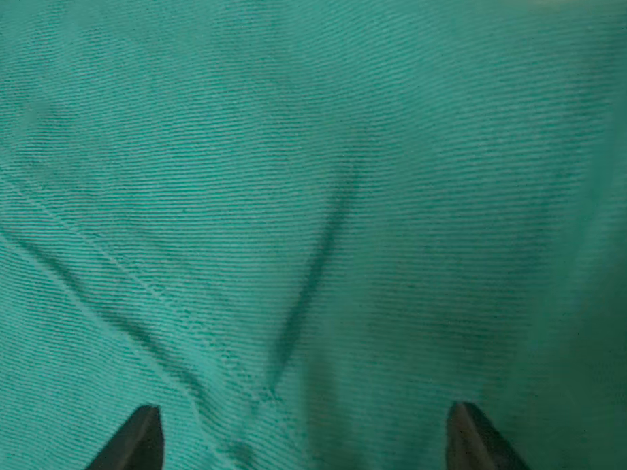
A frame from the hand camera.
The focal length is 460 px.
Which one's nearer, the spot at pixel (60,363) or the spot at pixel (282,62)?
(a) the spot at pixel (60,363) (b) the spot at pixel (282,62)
b
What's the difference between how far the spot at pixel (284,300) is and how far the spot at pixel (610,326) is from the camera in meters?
0.024 m
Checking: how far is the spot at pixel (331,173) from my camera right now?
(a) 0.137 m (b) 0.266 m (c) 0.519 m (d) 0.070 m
a
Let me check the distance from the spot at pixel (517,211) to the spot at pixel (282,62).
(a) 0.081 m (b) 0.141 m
a
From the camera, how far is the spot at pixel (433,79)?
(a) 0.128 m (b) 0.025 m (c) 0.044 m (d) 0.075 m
a
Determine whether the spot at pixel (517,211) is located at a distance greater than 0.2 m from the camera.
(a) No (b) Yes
a
